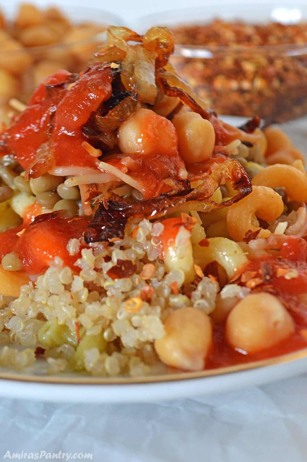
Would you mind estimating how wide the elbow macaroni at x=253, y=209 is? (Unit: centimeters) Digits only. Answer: 0.7
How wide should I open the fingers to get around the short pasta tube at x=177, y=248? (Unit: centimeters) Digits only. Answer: 0.5
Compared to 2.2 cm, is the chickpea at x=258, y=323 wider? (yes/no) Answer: no
